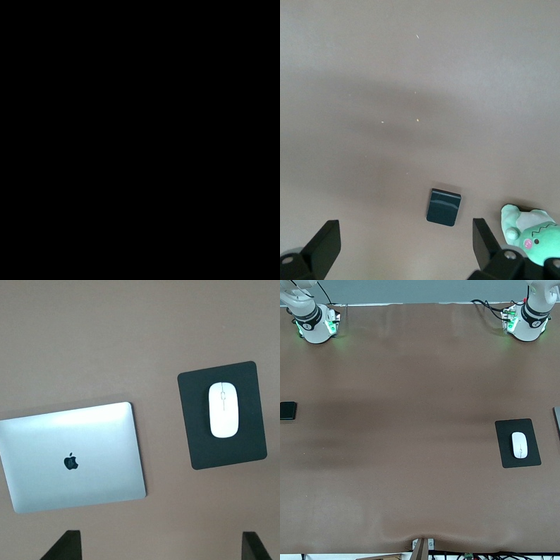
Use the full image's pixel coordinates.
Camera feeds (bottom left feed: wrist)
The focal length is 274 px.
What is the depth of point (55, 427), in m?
0.579
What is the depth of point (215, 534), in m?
0.620
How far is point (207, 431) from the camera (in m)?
0.583
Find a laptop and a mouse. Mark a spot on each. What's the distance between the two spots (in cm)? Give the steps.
Laptop: at (70, 456), depth ~ 58.8 cm
Mouse: at (223, 410), depth ~ 54.7 cm
Difference across the image ~ 33.6 cm
Depth difference = 58.8 - 54.7 = 4.1 cm
Total distance = sqrt(difference across the image**2 + depth difference**2) = sqrt(33.6**2 + 4.1**2) = 33.8 cm
